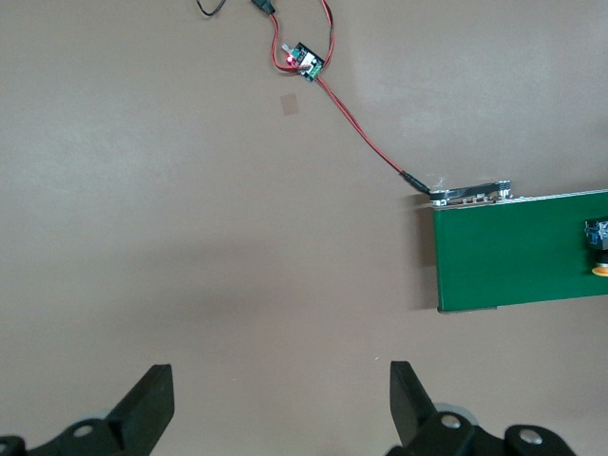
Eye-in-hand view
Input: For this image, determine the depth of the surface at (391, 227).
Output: 58.3 cm
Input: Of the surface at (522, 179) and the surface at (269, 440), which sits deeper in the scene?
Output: The surface at (269, 440)
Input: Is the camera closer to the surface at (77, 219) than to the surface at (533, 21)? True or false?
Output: False
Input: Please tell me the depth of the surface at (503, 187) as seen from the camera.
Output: 52.7 cm
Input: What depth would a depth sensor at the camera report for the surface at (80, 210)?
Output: 59.7 cm
